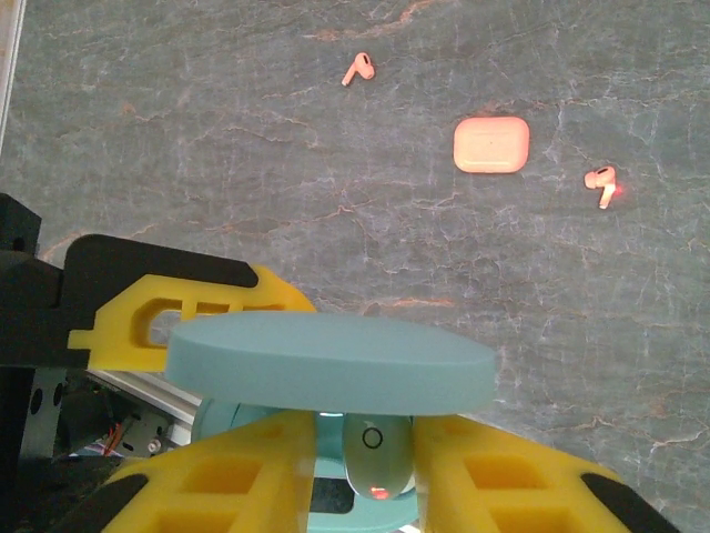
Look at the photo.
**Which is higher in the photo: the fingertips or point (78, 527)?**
the fingertips

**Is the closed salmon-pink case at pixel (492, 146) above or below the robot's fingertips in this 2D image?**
above

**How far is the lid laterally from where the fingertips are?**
0.5 cm left

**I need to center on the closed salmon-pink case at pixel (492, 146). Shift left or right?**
right

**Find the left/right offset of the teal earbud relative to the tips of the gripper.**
0.3 cm right

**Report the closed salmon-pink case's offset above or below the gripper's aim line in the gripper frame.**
0.3 cm up

